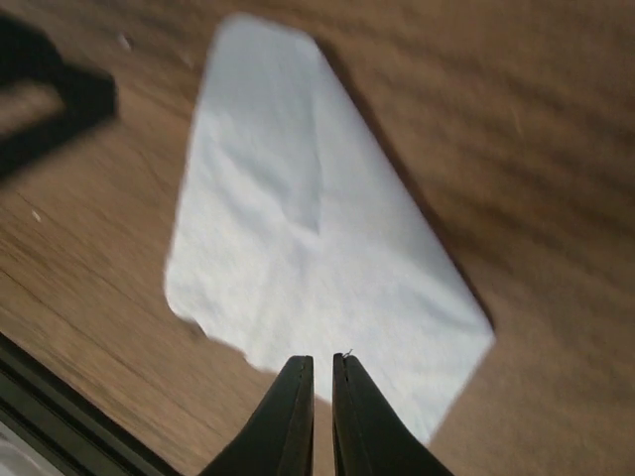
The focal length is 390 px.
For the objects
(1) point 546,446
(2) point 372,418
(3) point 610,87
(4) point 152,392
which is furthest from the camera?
(4) point 152,392

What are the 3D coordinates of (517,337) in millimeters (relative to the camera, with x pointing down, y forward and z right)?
(35, 136, 71)

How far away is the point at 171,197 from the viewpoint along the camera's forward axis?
0.573 feet

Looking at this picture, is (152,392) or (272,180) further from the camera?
(152,392)

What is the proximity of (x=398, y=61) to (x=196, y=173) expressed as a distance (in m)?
0.093

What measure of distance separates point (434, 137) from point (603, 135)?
0.049m

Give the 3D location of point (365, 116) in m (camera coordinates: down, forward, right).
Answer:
(-0.043, 0.138, 0.018)

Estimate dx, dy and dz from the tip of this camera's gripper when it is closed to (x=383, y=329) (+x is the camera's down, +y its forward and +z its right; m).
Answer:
(0.002, 0.057, 0.025)

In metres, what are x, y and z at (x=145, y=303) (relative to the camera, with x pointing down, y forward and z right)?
(0.033, 0.193, -0.085)

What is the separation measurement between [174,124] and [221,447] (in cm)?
15.9

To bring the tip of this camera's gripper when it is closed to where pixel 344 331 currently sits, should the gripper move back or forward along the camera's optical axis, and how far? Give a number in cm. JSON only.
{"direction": "forward", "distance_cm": 6.3}

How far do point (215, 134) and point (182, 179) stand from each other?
0.088 feet

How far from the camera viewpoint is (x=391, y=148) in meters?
0.137

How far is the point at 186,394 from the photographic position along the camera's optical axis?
196 millimetres

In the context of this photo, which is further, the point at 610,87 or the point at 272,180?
the point at 272,180

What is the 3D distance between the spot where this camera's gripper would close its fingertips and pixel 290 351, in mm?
77

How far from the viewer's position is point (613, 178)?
0.383 ft

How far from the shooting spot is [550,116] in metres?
0.119

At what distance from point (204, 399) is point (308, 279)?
89 mm

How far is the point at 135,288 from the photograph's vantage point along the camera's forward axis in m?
0.193

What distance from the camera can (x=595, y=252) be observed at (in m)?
0.122

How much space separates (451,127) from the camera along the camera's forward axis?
129 mm

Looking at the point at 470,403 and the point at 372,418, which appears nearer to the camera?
the point at 372,418

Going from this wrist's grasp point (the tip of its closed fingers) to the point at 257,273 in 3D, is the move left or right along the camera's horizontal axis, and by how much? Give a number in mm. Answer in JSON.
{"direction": "left", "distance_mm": 27}

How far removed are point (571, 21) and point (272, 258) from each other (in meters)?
0.128

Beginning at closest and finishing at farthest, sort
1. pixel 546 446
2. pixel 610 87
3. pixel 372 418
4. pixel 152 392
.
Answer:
pixel 372 418, pixel 610 87, pixel 546 446, pixel 152 392

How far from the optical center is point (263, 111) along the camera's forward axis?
0.151 m
